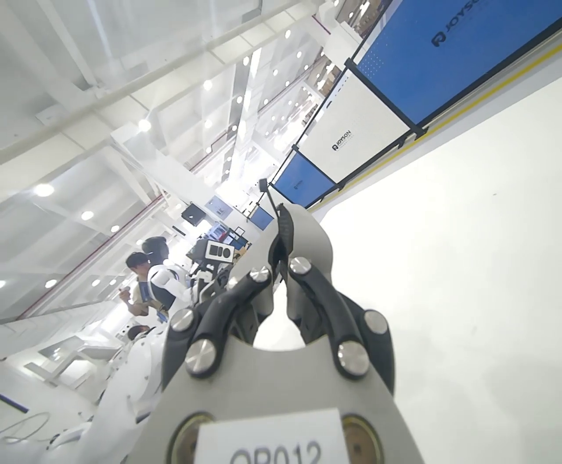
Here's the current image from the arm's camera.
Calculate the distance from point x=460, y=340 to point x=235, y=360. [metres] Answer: Around 0.222 metres.
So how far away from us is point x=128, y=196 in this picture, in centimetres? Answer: Around 630.6 centimetres.
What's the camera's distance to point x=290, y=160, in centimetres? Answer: Around 317.3 centimetres.
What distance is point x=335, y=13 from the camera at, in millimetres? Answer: Around 6733 millimetres.
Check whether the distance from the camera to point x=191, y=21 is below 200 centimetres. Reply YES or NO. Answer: NO.
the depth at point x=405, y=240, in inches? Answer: Around 12.9 inches.
